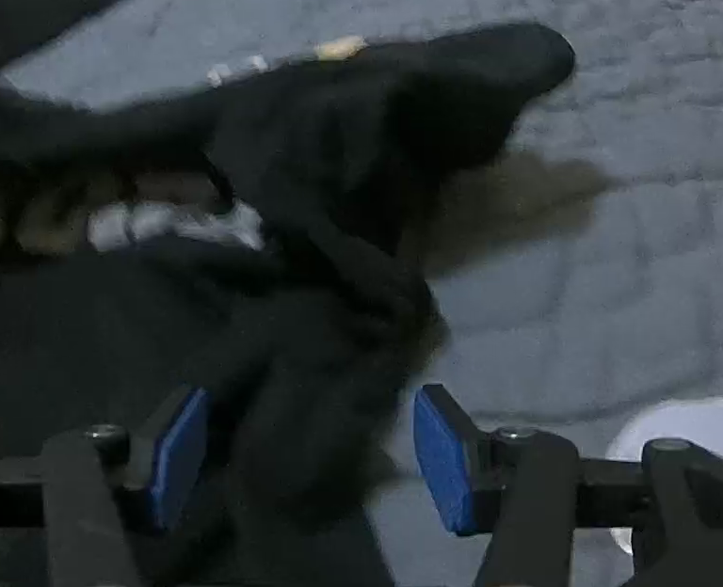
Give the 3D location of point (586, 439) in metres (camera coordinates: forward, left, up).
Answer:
(0.242, -0.082, -0.054)

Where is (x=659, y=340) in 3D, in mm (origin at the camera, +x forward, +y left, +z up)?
(268, -121, -20)

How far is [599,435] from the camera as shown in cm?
24.3

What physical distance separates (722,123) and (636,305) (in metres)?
0.17

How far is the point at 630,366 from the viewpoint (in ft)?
0.86

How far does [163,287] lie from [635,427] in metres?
0.21

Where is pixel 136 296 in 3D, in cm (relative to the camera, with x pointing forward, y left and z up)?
(31.2, 10.3, -0.2)

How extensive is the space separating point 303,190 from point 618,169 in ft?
0.58

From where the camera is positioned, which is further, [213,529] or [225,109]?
[225,109]

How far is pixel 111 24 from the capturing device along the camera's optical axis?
2.198 ft

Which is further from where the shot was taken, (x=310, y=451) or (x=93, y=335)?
(x=93, y=335)

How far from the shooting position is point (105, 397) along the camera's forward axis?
265 mm

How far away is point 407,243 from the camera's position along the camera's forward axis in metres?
0.34

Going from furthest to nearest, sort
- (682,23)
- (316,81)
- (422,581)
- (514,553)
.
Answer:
(682,23) → (316,81) → (422,581) → (514,553)

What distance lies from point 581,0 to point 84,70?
446mm

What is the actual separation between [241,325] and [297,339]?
0.084 ft

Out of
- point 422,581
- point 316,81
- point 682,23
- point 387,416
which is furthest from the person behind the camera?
point 682,23

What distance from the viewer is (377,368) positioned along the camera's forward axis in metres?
0.27

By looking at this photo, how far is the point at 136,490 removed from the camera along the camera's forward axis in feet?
0.30

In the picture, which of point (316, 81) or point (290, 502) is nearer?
point (290, 502)

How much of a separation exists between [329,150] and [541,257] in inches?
4.30

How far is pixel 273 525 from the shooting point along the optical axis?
22.1 centimetres

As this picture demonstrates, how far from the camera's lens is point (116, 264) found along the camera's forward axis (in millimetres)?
337
